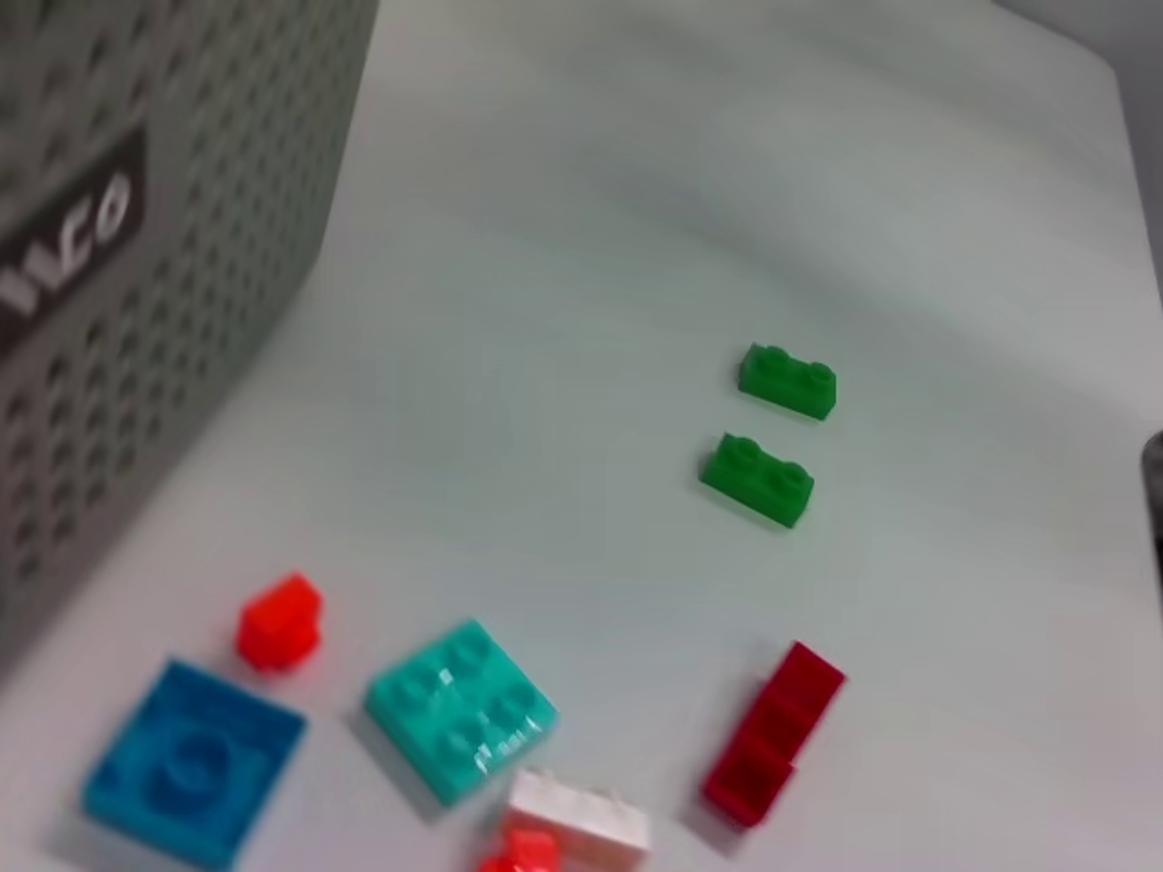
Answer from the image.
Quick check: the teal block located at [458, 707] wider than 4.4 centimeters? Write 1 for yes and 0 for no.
0
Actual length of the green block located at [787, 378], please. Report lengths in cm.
3.4
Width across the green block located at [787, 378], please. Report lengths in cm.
1.8
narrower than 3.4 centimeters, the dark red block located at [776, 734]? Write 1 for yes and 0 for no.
1
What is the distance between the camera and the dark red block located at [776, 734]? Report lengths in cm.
26.8
